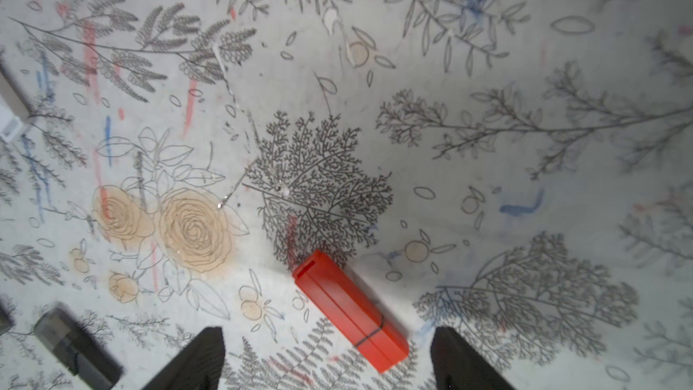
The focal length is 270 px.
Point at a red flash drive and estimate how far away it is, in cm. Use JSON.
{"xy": [321, 279], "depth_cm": 11.0}
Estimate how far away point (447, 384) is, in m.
0.086
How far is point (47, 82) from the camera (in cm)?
12.1
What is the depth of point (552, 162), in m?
0.091
